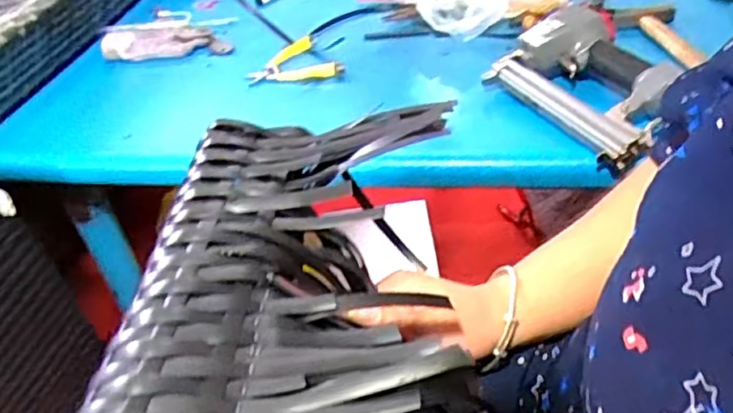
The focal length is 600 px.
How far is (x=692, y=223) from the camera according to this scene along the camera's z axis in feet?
0.724

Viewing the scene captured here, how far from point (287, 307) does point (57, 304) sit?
0.660 m

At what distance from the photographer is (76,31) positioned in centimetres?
97.4

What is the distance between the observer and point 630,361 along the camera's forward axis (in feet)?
0.722

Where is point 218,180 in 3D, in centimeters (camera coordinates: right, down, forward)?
(-8.6, -1.5, 34.5)

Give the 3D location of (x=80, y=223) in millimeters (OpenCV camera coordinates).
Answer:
(-438, 26, 905)

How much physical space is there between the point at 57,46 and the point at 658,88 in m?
0.858

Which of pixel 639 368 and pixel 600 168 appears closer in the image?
pixel 639 368

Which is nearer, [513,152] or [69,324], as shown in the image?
[513,152]

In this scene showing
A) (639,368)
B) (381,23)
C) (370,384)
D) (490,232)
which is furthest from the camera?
(490,232)

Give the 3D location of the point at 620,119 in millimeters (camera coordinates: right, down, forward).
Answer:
(260, -89, 617)

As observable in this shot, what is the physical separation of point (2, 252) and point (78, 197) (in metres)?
0.187

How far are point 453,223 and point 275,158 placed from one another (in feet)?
3.471

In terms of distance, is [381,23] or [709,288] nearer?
[709,288]

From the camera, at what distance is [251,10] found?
1044 mm

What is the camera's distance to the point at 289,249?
32.6 centimetres

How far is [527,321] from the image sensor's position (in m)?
0.386

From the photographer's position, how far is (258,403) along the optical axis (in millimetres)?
248

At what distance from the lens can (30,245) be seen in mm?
742

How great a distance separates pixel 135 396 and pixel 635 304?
19.8cm

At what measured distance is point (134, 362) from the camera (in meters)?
0.250

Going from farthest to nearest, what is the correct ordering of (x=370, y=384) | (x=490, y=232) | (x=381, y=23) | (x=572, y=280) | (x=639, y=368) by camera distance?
(x=490, y=232), (x=381, y=23), (x=572, y=280), (x=370, y=384), (x=639, y=368)

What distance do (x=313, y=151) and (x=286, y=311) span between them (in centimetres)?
11.9
